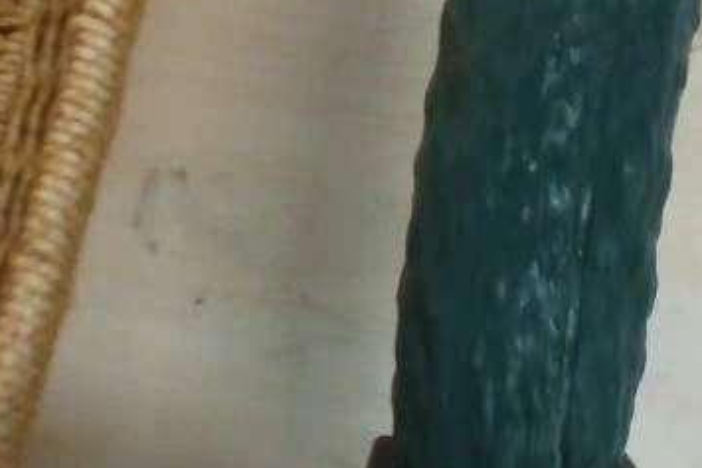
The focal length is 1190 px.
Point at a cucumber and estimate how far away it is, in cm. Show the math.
Pixel: (570, 14)
Endpoints: (406, 252), (654, 288)
Size in the image = sqrt((654 - 406)**2 + (288 - 252)**2) = 251 px
True size ~ 3.4 cm
Distance = focal length * true size / size in the image = 1190 * 3.4 / 251 = 16.1 cm
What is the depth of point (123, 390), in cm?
27.3
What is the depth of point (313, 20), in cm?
28.9
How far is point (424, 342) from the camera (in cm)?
16.3
